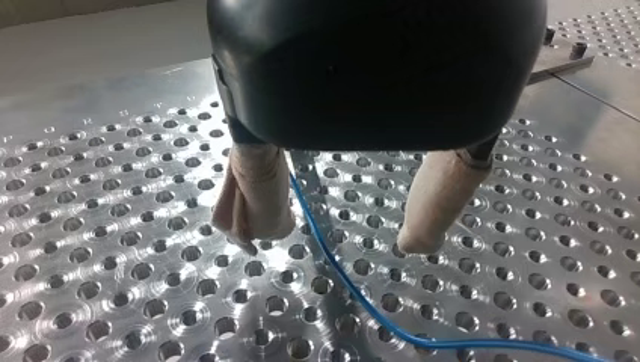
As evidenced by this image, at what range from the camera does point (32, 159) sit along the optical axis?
23.6cm

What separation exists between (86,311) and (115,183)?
0.251ft

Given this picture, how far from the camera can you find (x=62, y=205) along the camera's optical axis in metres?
0.21

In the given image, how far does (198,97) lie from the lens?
0.29 m

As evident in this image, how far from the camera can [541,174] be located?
0.805 feet

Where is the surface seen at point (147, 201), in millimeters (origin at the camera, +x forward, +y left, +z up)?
(216, 84, -3)

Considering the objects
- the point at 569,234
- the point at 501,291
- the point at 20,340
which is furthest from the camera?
the point at 569,234

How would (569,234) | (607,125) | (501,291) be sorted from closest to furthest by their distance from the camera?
(501,291) → (569,234) → (607,125)

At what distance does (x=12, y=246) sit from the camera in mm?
192

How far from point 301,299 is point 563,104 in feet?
0.75

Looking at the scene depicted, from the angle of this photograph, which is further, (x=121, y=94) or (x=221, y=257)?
(x=121, y=94)

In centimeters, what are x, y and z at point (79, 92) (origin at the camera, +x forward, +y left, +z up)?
(28.6, 15.3, 6.4)

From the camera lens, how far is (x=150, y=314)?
0.17 m

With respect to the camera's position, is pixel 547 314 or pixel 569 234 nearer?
pixel 547 314

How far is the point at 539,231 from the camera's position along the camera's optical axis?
0.21 m

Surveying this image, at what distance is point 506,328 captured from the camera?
0.17 m

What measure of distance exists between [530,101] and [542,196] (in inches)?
3.88

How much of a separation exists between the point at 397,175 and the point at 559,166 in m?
0.09

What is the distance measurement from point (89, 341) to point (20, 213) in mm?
85

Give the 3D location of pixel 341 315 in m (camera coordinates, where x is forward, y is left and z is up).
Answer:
(0.174, -0.006, -0.046)

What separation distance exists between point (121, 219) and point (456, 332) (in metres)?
0.15

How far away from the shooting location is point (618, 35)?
0.40 m

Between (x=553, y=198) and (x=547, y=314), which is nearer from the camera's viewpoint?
(x=547, y=314)
